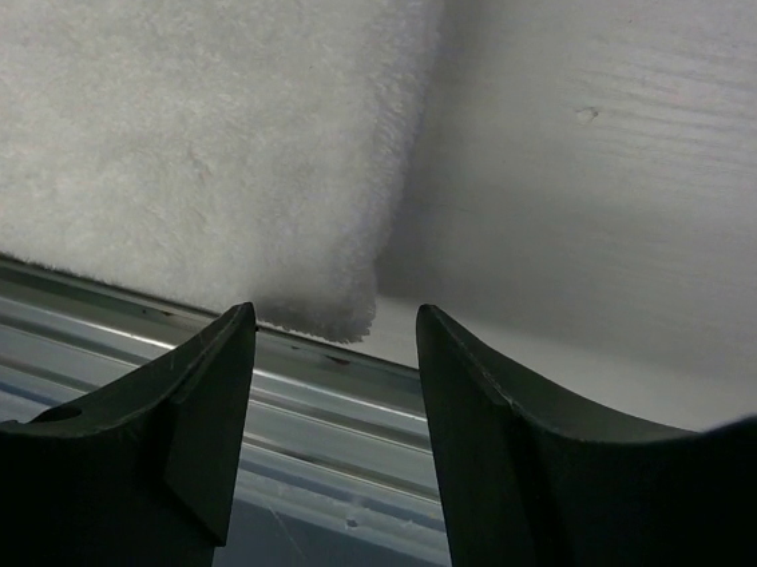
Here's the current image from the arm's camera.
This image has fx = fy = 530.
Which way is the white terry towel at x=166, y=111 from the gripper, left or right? Left.
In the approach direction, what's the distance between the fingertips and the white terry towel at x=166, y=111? About 1 in.
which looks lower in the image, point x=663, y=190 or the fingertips The fingertips.
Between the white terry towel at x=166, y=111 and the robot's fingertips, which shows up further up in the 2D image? The white terry towel at x=166, y=111.
